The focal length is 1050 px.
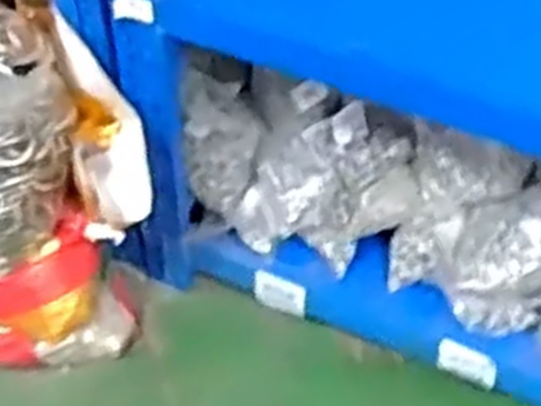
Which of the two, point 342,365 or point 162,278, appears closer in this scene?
point 342,365

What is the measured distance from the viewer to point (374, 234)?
59.74 inches

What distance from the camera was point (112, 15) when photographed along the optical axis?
1.311 metres

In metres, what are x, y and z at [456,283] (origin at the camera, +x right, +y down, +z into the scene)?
(0.250, 0.109, 1.407)

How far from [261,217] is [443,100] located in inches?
13.61

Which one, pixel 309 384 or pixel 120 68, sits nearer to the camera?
pixel 120 68

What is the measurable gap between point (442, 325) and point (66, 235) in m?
0.542

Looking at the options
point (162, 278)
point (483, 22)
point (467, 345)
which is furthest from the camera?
point (162, 278)

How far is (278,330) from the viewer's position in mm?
1560

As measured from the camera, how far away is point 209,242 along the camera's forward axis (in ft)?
5.189

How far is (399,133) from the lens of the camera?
1.510 meters

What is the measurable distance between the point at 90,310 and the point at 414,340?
1.530 feet

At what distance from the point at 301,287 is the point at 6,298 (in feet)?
1.366

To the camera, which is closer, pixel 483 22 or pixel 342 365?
pixel 483 22

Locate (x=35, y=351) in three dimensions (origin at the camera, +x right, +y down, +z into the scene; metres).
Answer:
(-0.334, 0.212, 1.523)

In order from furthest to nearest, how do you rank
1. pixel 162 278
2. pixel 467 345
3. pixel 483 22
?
pixel 162 278 → pixel 467 345 → pixel 483 22

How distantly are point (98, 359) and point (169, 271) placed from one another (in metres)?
0.190

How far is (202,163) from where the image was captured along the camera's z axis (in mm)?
1514

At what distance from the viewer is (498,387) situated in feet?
4.754

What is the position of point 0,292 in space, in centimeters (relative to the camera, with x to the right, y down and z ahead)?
(-37.4, 12.4, 148.9)

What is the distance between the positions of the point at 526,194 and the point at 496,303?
0.157 m

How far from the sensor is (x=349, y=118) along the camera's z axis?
153.1cm

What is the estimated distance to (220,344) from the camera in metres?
1.564
